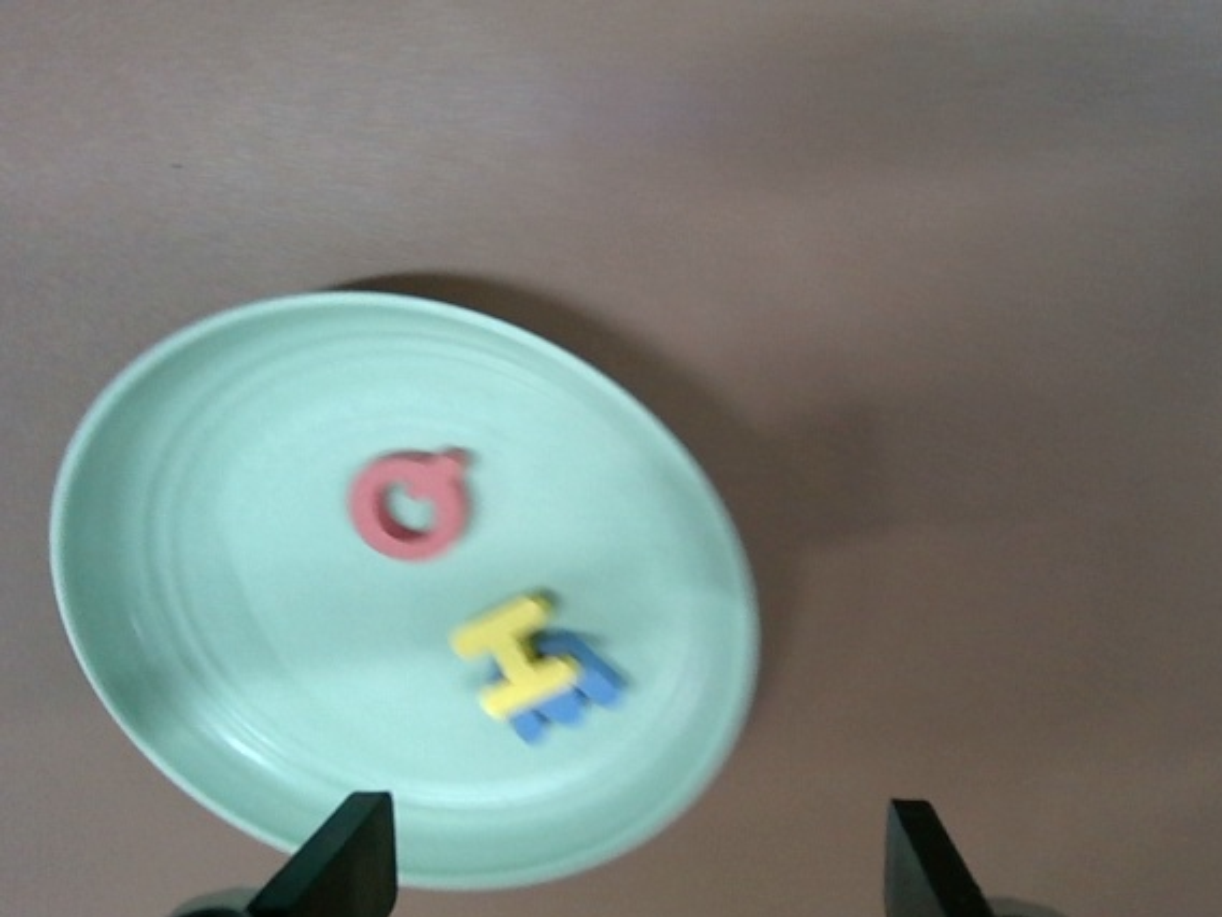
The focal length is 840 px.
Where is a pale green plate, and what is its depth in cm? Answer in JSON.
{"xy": [218, 644], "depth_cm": 26.6}
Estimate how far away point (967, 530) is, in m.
0.251
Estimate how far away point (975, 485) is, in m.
0.245
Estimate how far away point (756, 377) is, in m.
0.232
